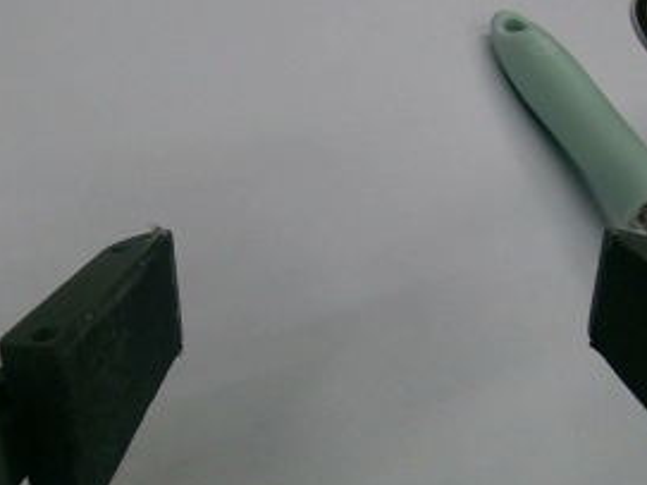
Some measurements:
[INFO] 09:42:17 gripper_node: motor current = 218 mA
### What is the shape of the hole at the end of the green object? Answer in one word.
Oval

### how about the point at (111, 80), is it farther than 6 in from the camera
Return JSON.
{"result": true}

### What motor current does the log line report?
The log line reports a motor current of 218 mA.

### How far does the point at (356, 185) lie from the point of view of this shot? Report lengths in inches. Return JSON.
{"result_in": 7.4}

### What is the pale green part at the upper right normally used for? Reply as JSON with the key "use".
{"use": "holding a tool or utensil by hand"}

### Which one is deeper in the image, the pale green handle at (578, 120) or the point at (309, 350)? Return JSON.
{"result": "pale green handle at (578, 120)"}

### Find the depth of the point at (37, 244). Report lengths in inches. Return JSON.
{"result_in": 6.3}

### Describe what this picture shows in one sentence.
Two dark gripper fingers reach in from the left and right over a plain pale grey surface, with a pale green handle lying at the upper right.

